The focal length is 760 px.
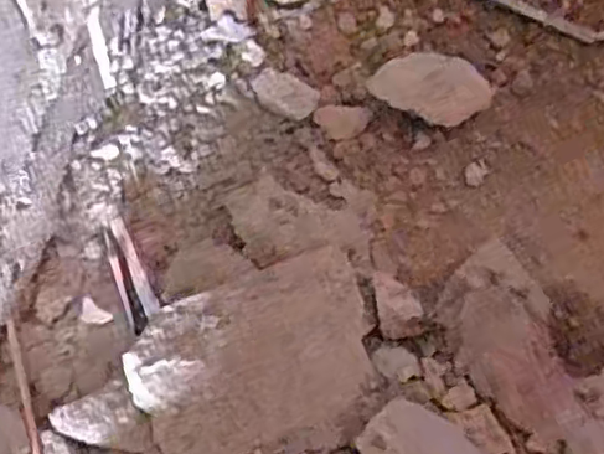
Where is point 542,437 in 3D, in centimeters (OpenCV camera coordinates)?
(19.1, 16.7, 59.9)

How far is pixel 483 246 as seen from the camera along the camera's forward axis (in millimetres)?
695

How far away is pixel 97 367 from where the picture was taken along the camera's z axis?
24.63 inches

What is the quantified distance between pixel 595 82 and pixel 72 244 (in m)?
0.54

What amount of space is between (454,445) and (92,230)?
14.38 inches

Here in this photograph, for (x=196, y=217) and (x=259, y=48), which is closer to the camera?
(x=196, y=217)

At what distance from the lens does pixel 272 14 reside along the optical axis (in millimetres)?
793

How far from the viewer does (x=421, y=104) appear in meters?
0.70

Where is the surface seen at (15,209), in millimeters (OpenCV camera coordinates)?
(-222, -14, 581)

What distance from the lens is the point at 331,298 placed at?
0.60 meters

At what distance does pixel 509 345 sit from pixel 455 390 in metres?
0.06

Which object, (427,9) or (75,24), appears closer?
(75,24)

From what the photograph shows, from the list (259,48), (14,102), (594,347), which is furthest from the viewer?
(259,48)

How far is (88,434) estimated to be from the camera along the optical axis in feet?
1.92

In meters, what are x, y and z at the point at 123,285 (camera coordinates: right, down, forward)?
(-0.153, 0.050, 0.642)

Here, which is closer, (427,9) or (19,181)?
(19,181)

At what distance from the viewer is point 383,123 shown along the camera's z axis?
0.74 m

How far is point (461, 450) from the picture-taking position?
1.893ft

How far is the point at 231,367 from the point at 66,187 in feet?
0.81

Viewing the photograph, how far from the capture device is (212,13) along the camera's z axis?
0.75m

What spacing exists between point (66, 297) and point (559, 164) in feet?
1.58

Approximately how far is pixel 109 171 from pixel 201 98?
0.396 ft

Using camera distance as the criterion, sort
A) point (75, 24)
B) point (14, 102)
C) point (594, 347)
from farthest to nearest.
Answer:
1. point (594, 347)
2. point (75, 24)
3. point (14, 102)
